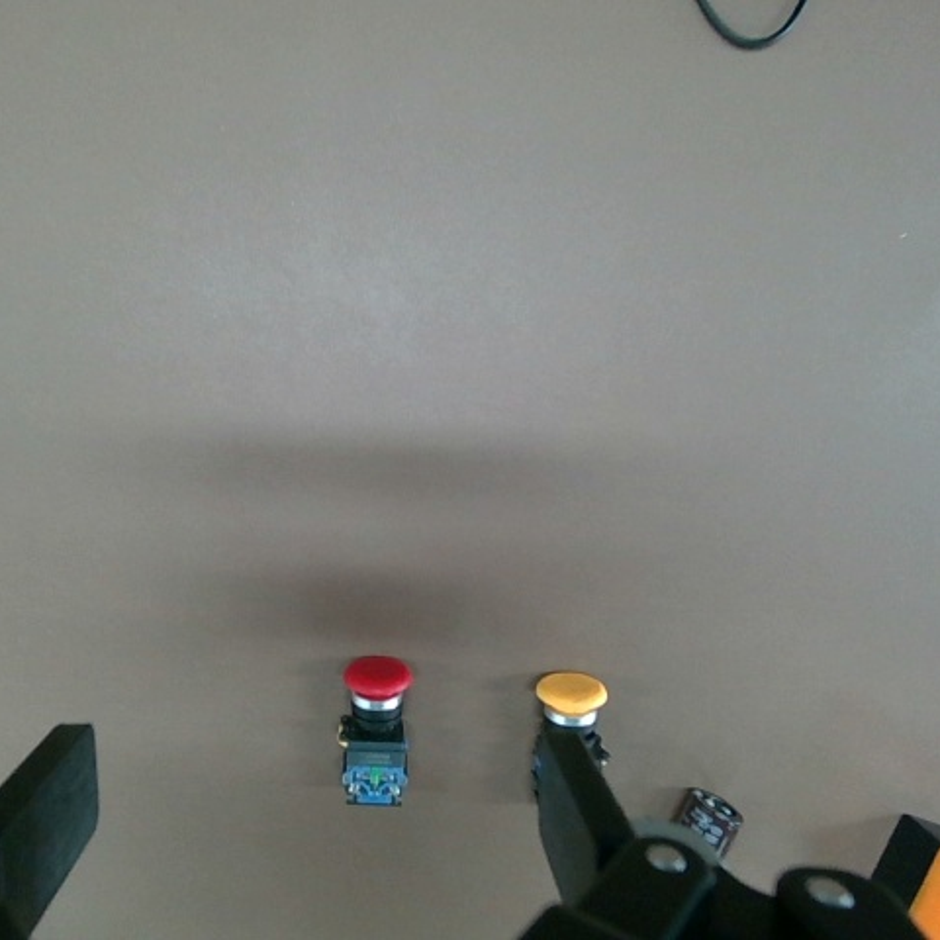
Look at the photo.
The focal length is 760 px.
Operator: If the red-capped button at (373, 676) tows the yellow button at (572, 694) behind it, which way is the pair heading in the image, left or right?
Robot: Left
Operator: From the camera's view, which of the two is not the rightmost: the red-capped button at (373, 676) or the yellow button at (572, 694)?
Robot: The red-capped button
